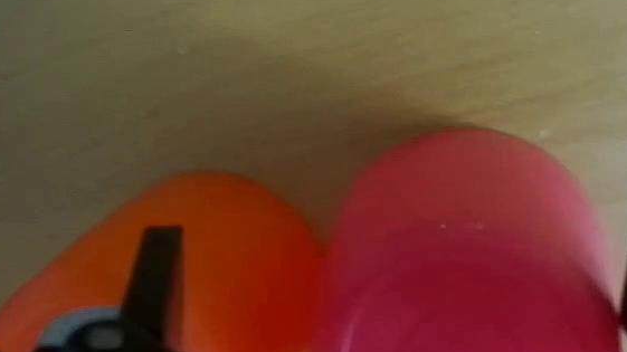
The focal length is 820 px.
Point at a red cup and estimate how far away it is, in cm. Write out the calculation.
Position in the image: (466, 340)
Opposite edges: (325, 291), (609, 277)
Size in pixels = √((609 − 325)² + (291 − 277)²) = 284 px
True size ≈ 5.4 cm
Depth = focal length × true size ÷ size in pixels = 820 × 5.4 ÷ 284 = 15.6 cm
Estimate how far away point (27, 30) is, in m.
0.26
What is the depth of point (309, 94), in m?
0.24
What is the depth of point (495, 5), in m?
0.22
